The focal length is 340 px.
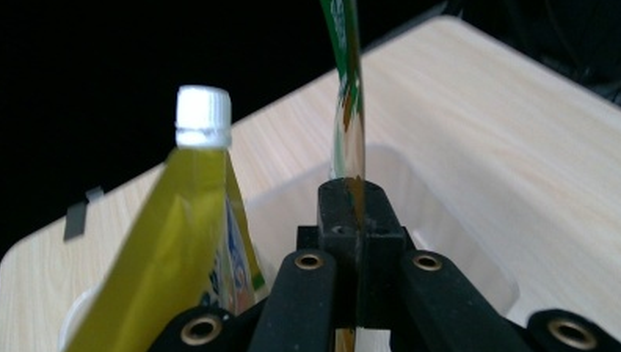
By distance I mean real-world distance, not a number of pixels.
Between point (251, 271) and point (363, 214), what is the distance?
0.474 ft

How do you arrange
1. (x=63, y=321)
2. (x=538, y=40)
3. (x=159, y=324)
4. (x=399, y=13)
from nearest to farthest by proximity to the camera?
(x=159, y=324), (x=63, y=321), (x=399, y=13), (x=538, y=40)

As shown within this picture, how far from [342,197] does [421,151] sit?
256 millimetres

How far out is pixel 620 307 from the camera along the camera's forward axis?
0.224 m

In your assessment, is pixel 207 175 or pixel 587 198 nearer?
pixel 207 175

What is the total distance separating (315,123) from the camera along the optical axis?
38.3 cm

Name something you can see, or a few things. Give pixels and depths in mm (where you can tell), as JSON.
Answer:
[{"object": "yellow pouch", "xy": [187, 228], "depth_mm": 106}, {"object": "white cap", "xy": [203, 115], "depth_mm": 125}, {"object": "clear plastic bin", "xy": [438, 228]}, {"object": "green packet", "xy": [347, 87]}]

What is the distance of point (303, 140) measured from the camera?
372 millimetres

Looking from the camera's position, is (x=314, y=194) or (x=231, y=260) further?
(x=314, y=194)

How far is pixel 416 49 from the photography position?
1.384 feet

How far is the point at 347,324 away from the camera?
0.079 m

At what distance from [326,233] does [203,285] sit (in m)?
0.057

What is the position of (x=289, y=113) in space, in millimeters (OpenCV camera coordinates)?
(-25, -72, 401)

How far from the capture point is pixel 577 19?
1033 mm

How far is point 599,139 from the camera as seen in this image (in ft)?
0.975

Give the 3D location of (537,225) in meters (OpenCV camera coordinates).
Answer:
(0.180, 0.039, 0.267)

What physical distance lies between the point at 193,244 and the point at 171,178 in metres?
0.022

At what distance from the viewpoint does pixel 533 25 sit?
1.129 meters
